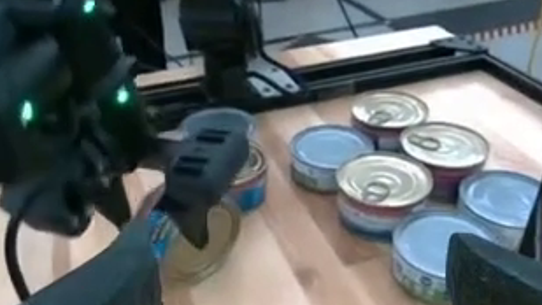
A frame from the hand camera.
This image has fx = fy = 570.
Prompt: Along the viewing direction, how far away is pixel (497, 226)? Reply in plain English.
Response: Approximately 0.472 m.

Prompt: Give the depth of pixel (421, 11) relative to the camera. Reply in plain English.
Response: Its depth is about 3.661 m.

Prompt: Estimate the camera's range to pixel (423, 232). Reply in plain English.
Response: Roughly 0.470 m.

Prompt: Depth to pixel (351, 290), please. Reply in plain English.
Response: 0.460 m.

Prompt: Quick sanity check: pixel (99, 74) more than 0.2 m out from the camera? (Y/N)
Response: Y.

